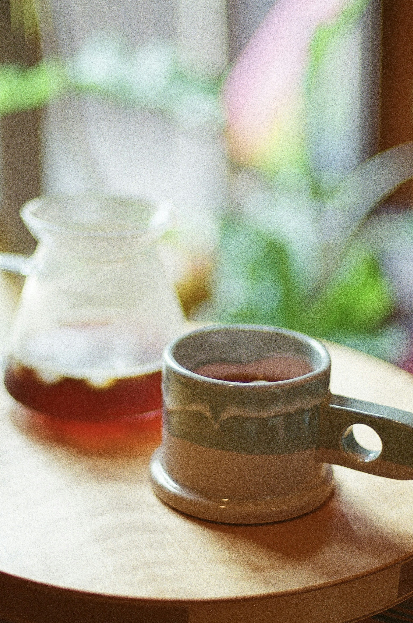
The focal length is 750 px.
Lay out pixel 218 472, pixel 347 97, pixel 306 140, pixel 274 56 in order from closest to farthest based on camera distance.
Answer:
pixel 218 472, pixel 306 140, pixel 274 56, pixel 347 97

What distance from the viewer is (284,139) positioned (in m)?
1.93

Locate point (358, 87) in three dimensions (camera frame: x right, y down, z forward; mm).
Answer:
(540, -796, 2689)

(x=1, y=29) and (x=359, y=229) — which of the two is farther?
(x=359, y=229)

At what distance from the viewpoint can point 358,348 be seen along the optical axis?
1.52 meters

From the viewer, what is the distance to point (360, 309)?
1726 mm

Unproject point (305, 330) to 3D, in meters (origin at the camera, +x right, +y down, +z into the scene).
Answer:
(0.21, 0.04, 1.62)

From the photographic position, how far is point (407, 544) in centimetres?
46

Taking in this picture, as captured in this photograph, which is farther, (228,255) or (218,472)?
(228,255)

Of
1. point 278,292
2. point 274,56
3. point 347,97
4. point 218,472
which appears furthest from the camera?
point 347,97

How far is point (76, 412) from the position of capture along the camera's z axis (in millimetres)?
598

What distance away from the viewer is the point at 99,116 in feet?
7.19

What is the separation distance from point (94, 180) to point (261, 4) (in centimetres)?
90

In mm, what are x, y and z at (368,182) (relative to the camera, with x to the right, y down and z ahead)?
(522, -414, 2440)

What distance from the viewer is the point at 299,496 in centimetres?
49

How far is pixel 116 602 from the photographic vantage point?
408mm

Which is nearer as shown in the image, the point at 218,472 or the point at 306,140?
the point at 218,472

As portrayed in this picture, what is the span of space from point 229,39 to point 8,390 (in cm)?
197

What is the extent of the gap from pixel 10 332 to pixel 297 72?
1704 millimetres

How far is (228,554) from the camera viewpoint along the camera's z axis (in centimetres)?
45

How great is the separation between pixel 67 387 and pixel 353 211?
1.97 m

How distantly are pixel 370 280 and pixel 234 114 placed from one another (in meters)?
0.65

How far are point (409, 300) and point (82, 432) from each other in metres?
2.27
